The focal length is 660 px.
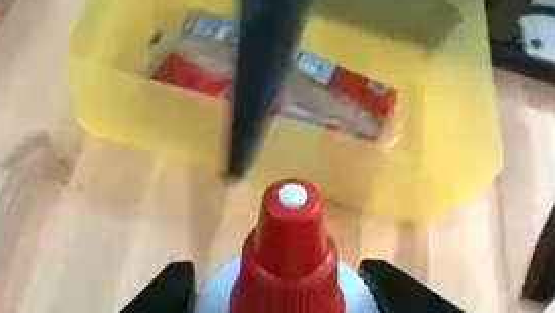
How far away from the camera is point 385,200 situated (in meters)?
0.409

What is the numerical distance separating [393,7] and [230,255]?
240 mm

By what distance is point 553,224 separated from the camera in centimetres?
16.3

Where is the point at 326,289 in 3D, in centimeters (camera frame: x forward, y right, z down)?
(8.3, 0.6, 1.7)

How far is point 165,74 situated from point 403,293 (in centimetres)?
34.5

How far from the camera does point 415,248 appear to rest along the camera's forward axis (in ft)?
1.367

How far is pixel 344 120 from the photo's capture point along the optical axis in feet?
1.436

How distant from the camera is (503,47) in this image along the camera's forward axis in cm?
53.9

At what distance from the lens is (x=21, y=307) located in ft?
1.048

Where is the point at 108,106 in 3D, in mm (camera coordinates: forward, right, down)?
(366, -95, -28)

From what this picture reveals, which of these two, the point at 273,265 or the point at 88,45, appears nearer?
the point at 273,265

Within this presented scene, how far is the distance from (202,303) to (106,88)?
28.0 centimetres

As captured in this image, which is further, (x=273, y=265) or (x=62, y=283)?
(x=62, y=283)

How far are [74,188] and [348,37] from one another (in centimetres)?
24.8

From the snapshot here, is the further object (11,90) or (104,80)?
(11,90)

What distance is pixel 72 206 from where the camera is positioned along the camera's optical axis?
36.2 centimetres

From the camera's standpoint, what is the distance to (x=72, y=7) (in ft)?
1.487
